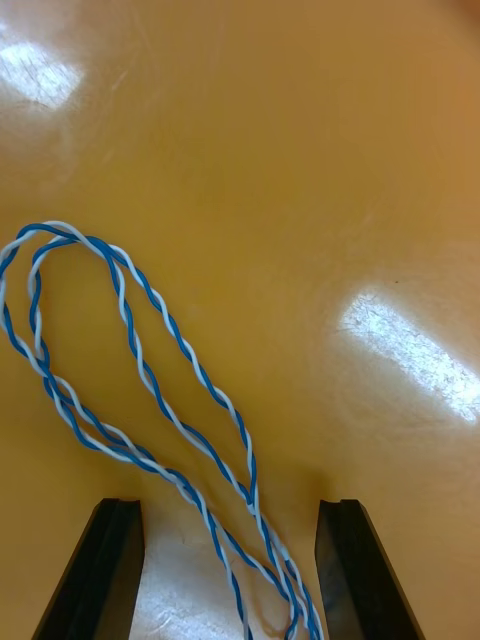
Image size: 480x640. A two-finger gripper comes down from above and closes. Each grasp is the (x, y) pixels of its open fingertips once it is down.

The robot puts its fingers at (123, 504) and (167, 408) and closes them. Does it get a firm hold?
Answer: Yes

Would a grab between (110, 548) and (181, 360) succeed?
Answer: Yes

